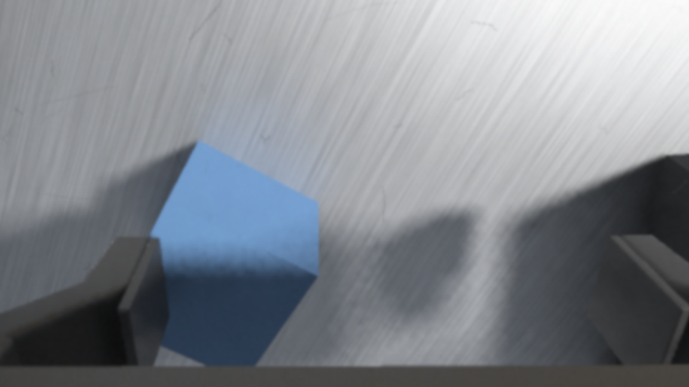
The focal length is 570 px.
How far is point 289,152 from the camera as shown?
173 mm

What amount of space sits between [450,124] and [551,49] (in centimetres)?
3.3

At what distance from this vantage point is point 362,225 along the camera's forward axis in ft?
0.61

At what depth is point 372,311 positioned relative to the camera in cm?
20.0

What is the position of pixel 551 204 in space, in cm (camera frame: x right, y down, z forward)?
(6.4, 0.4, 18.5)

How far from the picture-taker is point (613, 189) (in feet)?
0.60

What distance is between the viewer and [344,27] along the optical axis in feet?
0.52

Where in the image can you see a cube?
(232, 259)

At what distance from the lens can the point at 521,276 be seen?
196mm

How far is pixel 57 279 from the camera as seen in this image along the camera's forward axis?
7.45 inches

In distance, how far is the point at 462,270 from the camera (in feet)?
0.64

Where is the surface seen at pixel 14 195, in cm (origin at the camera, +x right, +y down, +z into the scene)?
(-10.5, 0.1, 17.5)

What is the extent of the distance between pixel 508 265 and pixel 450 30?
0.08m
